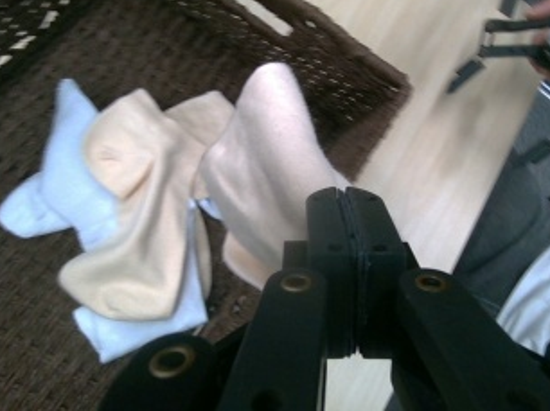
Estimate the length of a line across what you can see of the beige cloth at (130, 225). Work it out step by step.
Actual span ≈ 15.6 cm
Endpoints: (112, 318), (155, 105)
Span in the image = √((155 − 112)² + (318 − 105)²) = 217 px
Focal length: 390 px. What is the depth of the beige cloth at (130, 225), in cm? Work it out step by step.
Distance from the camera = focal length × actual span ÷ span in the image = 390 × 15.6 ÷ 217 = 28.0 cm
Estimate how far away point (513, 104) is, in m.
0.446
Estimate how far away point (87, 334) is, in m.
0.286
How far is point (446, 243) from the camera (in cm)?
39.8
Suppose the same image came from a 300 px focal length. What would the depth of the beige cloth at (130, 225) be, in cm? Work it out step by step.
Distance from the camera = focal length × actual span ÷ span in the image = 300 × 15.6 ÷ 217 = 21.6 cm
